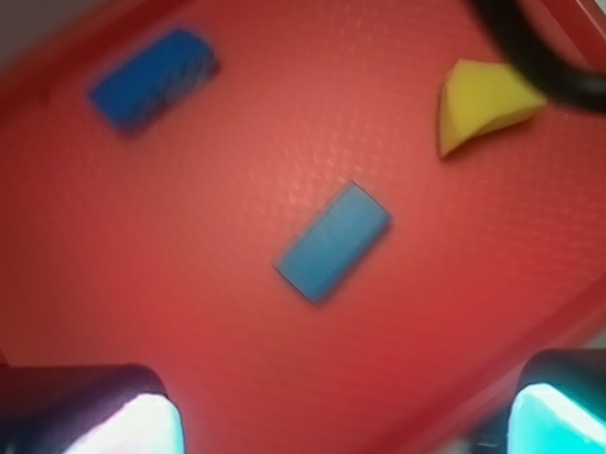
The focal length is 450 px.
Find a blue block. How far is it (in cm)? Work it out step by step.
Pixel: (330, 243)
Edges: (295, 287), (374, 200)
Size in pixels = √((374 − 295)² + (287 − 200)²) = 118 px
Real size ≈ 6.1 cm
Distance = focal length × real size / size in pixels = 450 × 6.1 / 118 = 23.3 cm
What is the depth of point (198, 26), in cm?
26.8
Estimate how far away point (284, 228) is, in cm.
25.4
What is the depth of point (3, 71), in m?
0.253
